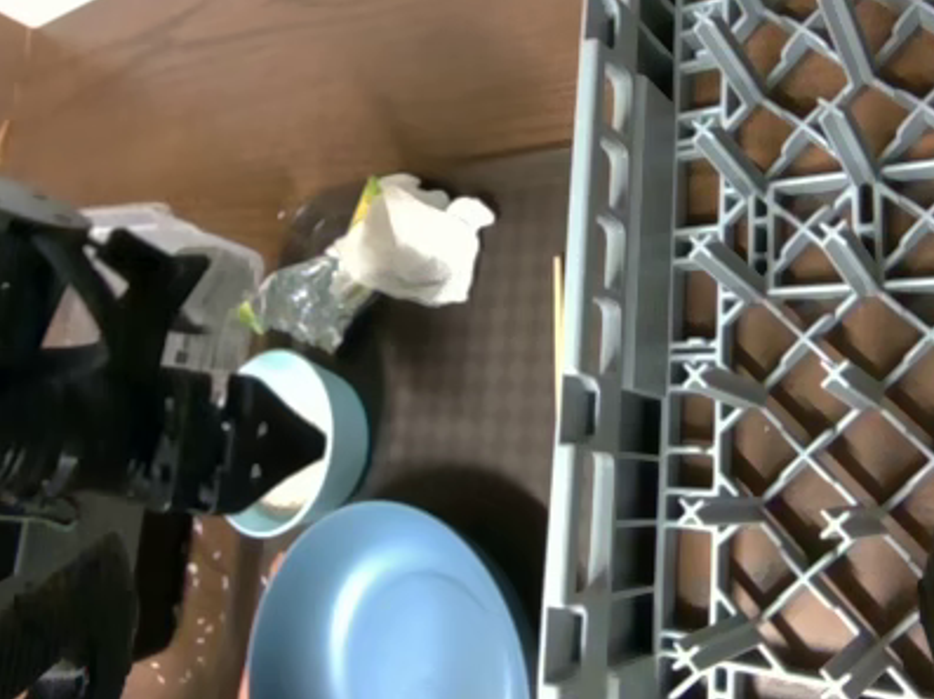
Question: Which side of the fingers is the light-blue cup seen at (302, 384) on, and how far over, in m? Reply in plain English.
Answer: The TCP must translate sideways to align with the light-blue cup seen at (302, 384), by 0.158 m left.

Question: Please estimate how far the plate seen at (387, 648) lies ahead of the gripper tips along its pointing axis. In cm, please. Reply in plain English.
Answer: Ignoring sideways offset, the plate seen at (387, 648) is ahead of the fingertips along the tool axis by 26.2 cm.

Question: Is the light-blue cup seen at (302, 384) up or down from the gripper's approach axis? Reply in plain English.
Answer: For pointing at the light-blue cup seen at (302, 384), the required vertical shift in the gripper's frame is down.

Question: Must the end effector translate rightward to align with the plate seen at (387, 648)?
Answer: No.

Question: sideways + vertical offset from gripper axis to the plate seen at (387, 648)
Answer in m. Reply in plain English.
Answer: The in-plane displacement from the gripper axis to the plate seen at (387, 648) amounts to 0.091 m left and 0.304 m down.

